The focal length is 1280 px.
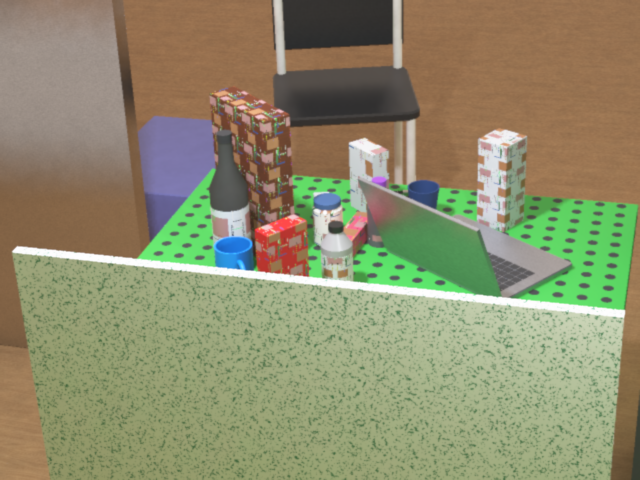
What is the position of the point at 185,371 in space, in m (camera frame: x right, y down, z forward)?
(-0.229, 0.224, 2.175)

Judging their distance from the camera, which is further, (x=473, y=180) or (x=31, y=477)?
(x=473, y=180)

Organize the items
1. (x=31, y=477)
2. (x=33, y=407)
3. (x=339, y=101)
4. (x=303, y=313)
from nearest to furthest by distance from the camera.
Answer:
(x=303, y=313)
(x=31, y=477)
(x=33, y=407)
(x=339, y=101)

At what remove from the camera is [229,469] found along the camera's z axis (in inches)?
88.55

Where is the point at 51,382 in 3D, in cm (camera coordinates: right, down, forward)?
(-47.7, 25.3, 226.9)

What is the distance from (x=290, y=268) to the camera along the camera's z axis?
2389mm

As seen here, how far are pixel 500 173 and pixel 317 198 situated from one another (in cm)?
38.2

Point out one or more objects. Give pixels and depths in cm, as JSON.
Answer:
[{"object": "jar", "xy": [325, 213], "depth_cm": 261.9}, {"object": "bottle", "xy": [337, 254], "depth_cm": 244.2}]

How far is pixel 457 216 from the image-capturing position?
107.96 inches

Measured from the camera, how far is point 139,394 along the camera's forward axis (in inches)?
87.64

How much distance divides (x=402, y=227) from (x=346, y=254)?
13.7cm

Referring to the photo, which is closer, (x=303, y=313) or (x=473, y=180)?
(x=303, y=313)

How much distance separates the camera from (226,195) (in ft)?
8.113

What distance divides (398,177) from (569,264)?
184.3 cm

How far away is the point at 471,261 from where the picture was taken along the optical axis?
2390 millimetres

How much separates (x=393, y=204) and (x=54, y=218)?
1219mm

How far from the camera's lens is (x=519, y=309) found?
1942mm

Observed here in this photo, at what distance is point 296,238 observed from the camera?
2.373 meters
